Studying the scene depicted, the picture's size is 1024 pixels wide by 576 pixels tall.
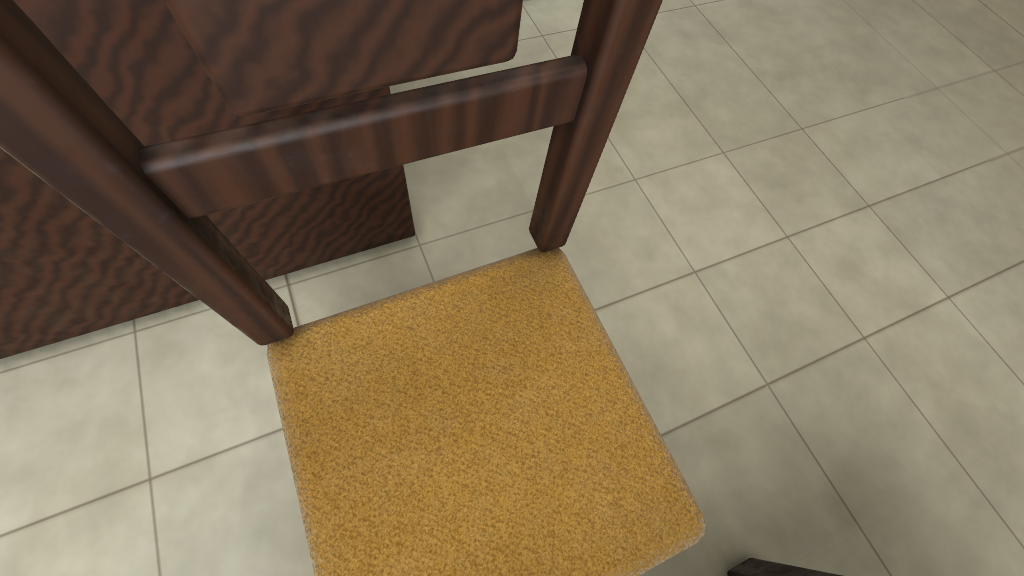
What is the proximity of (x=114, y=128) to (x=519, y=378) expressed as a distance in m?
0.554

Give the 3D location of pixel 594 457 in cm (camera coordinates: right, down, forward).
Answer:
(12.4, 25.4, 67.2)

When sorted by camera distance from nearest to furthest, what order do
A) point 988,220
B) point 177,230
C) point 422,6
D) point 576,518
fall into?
1. point 422,6
2. point 177,230
3. point 576,518
4. point 988,220

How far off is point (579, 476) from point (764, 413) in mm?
821

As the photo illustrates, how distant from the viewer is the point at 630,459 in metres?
0.676

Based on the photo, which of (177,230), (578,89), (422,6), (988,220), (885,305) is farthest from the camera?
(988,220)

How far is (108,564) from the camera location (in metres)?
0.945

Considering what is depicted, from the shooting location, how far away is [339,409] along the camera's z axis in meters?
0.666

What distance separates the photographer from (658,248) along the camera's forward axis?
1.423 metres

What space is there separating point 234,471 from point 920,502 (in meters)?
1.712

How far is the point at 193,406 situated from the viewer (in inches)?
42.99

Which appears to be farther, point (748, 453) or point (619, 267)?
point (619, 267)

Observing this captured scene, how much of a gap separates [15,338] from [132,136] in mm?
1103

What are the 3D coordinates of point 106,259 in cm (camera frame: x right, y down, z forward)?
(-86.0, -6.0, 95.3)

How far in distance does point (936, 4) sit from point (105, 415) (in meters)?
3.661

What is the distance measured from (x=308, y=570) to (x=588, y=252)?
107.6cm

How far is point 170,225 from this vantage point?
41.4 cm

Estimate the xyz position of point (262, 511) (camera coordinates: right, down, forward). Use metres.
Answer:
(-0.563, 0.504, 1.013)

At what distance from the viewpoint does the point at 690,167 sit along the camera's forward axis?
158.4 centimetres

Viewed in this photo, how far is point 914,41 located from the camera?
2046 millimetres

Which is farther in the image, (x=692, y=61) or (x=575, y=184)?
(x=692, y=61)

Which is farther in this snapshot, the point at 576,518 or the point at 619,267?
the point at 619,267

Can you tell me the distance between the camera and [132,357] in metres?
1.127
